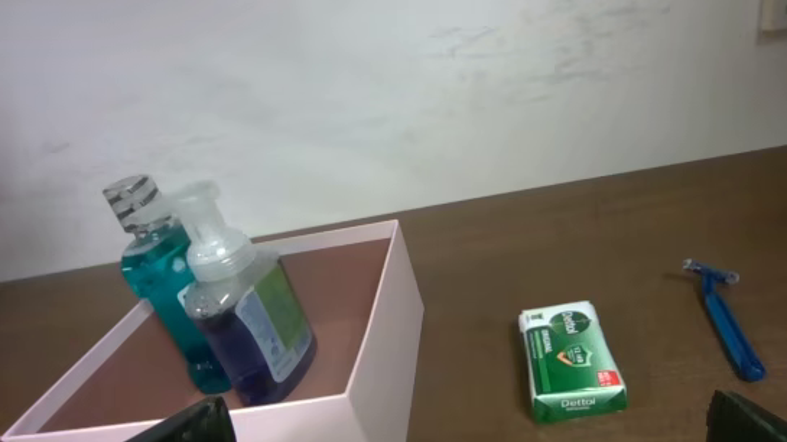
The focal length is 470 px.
To carry something from the bottle seen at x=246, y=314 over to the green Dettol soap bar, which direction in the camera image does the arm travel, right or left?
Answer: Right
Which direction, left or right, would the green Dettol soap bar need to go to end up on the other side of the bottle seen at x=246, y=314 as seen by the camera?
Answer: Left
